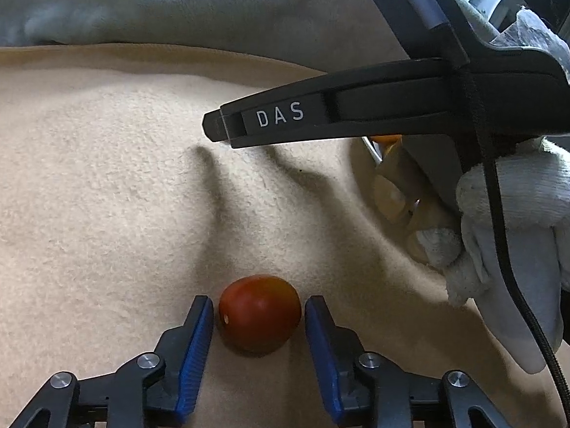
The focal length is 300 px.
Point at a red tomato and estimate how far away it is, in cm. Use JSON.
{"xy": [259, 313], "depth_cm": 10.7}
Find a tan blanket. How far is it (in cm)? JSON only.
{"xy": [35, 214], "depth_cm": 12.1}
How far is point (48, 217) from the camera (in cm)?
12.3
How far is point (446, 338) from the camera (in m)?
0.151
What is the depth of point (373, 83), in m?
0.079
